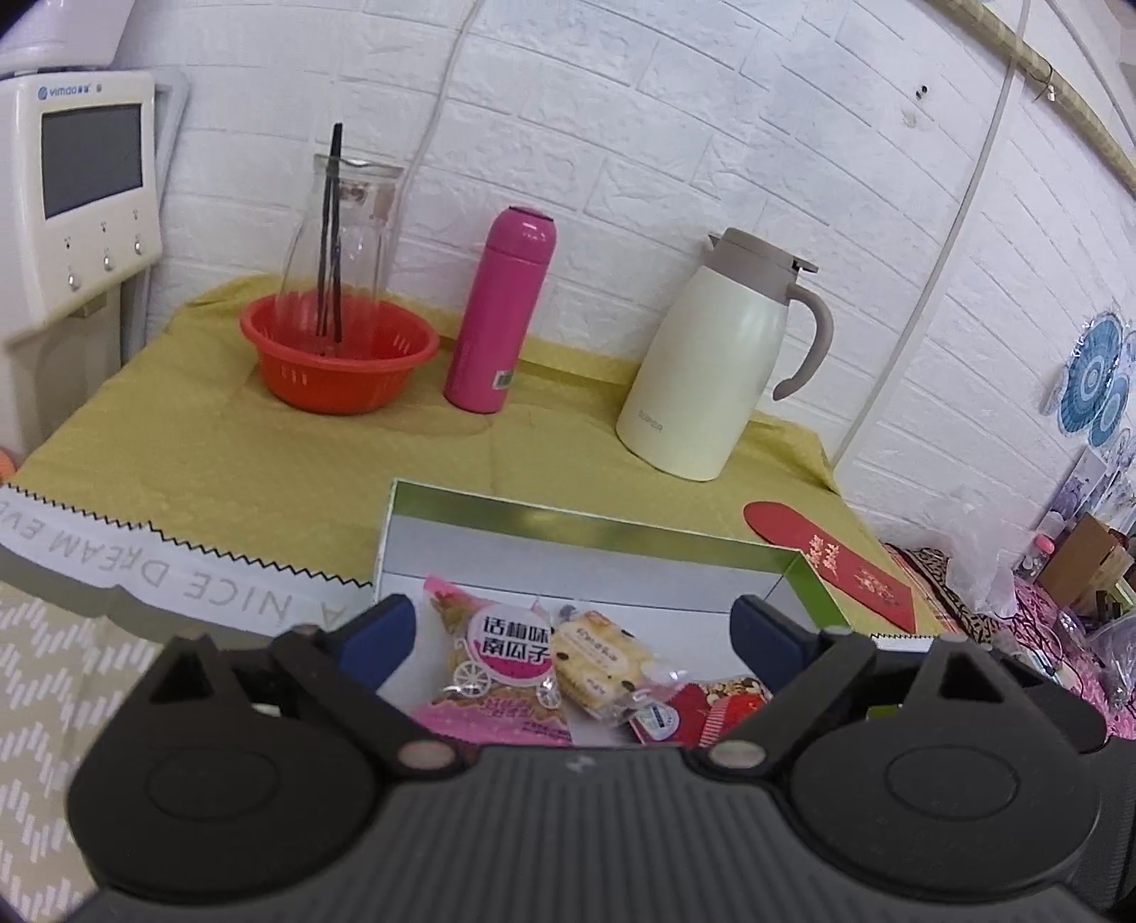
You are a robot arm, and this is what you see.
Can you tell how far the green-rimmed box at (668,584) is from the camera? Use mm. about 338 mm
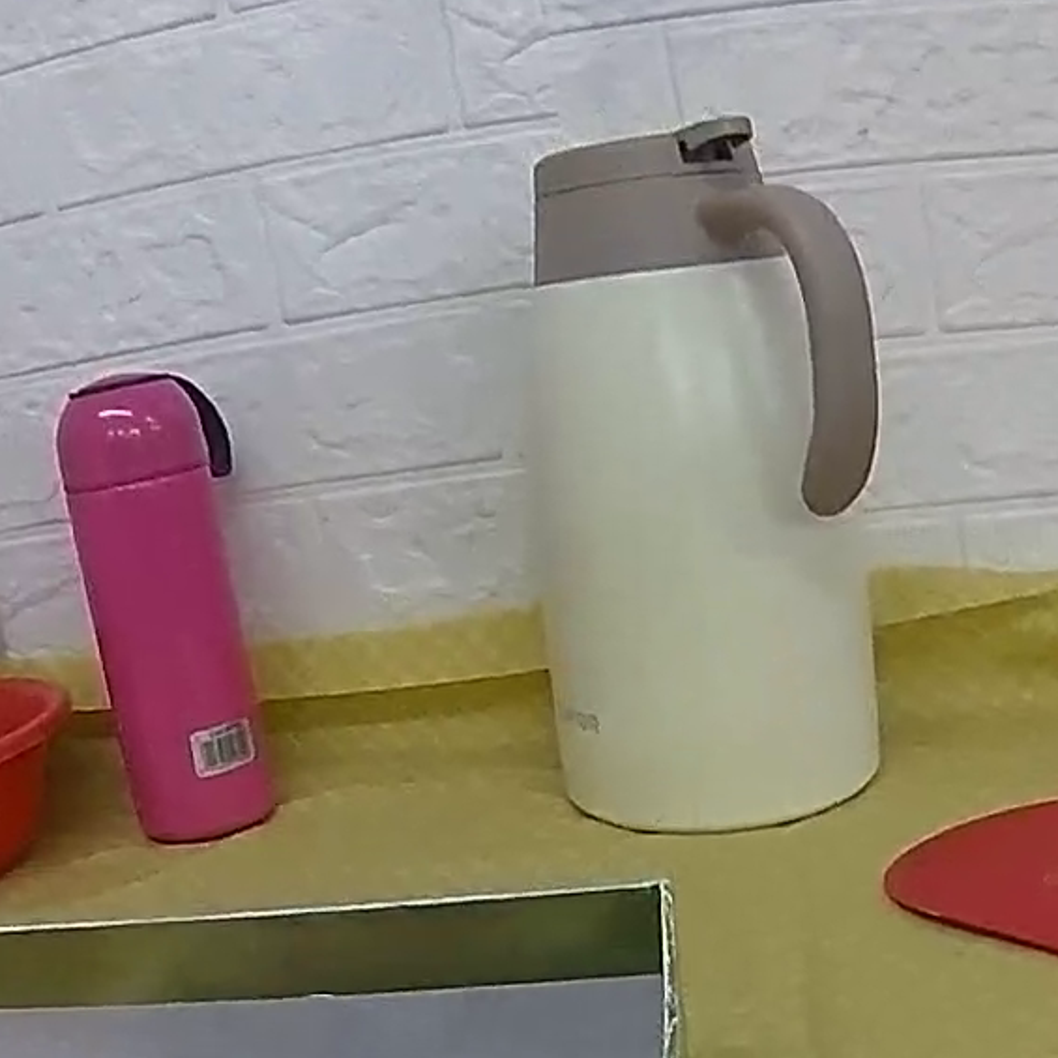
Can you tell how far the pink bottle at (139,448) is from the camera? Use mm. about 554 mm
